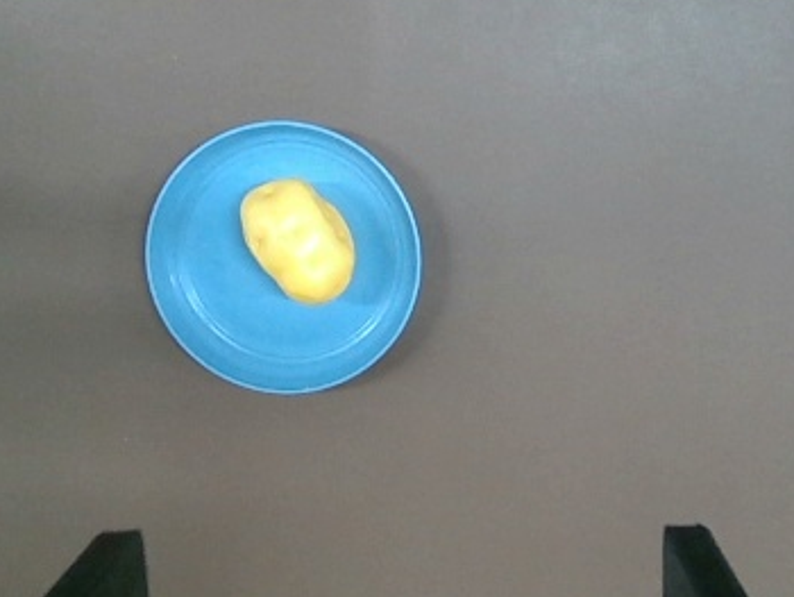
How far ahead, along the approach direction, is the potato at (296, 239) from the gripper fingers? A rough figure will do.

44 centimeters forward.

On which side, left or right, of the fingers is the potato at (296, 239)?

Easy: left.

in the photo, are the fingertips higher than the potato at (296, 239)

No.

